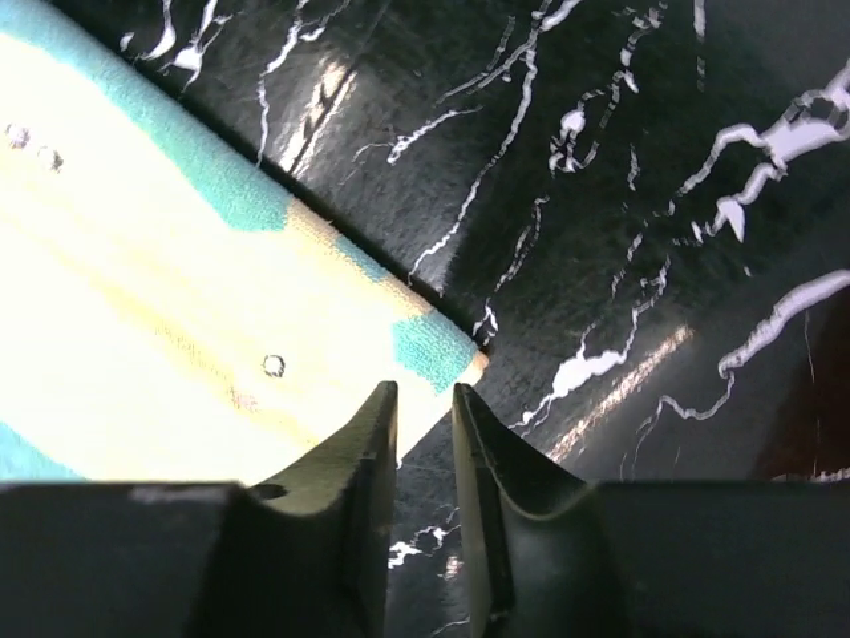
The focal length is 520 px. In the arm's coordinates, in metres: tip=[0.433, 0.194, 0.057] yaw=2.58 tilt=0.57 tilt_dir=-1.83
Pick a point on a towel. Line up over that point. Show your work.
Towel: at (195, 331)
Spot straight below the gripper: (447, 342)
Gap right in the picture ≈ -0.102 m
Gap up in the picture ≈ -0.003 m
Picture right, in the arm's axes = (cos(yaw), sin(yaw)) = (cos(2.58), sin(2.58)) = (-0.846, 0.533)
Picture up, in the arm's axes = (-sin(yaw), cos(yaw)) = (-0.533, -0.846)
Move = gap right · picture right + gap up · picture up = -0.102 · (-0.846, 0.533) + (-0.003) · (-0.533, -0.846) = (0.088, -0.052) m
New position = tip + move = (0.433, 0.194) + (0.088, -0.052) = (0.521, 0.142) m
Length of the move = √(0.088² + (-0.052)²) = 0.102 m
Lined up before moving (within 0.02 m)? 0.102 ≥ 0.02, so no
